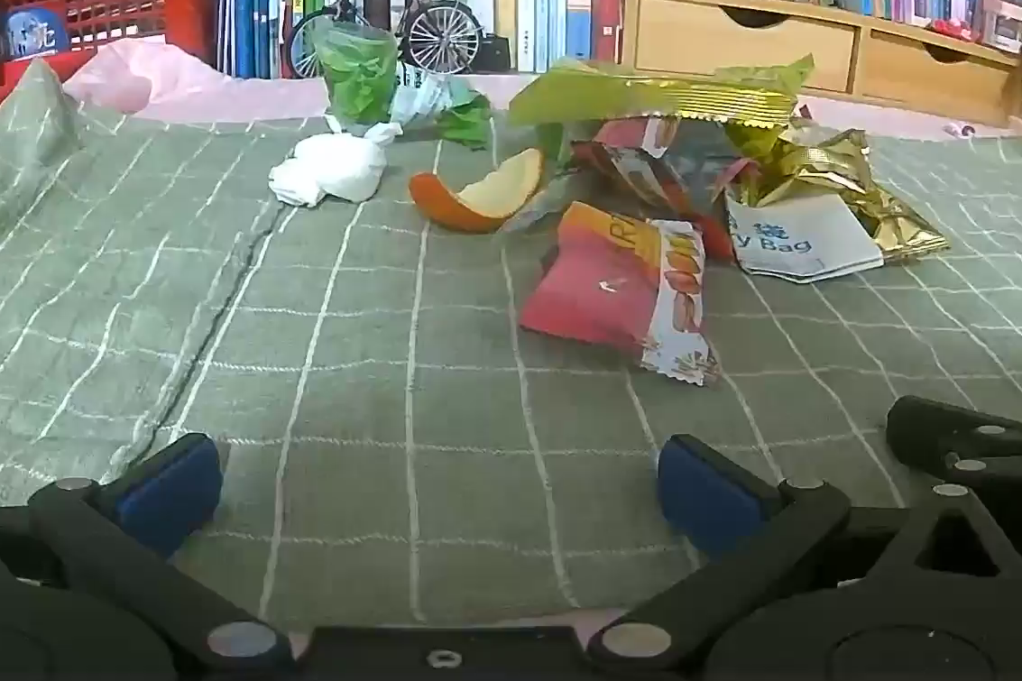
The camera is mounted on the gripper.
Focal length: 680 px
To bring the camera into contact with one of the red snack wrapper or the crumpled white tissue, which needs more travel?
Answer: the crumpled white tissue
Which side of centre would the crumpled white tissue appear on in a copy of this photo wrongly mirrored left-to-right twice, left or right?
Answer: left
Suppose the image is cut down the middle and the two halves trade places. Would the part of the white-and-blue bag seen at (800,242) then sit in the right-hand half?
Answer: no
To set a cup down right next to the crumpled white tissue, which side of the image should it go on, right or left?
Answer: left
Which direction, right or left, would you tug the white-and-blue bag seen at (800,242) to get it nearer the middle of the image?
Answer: left
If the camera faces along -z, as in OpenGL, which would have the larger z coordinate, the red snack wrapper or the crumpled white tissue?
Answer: the red snack wrapper
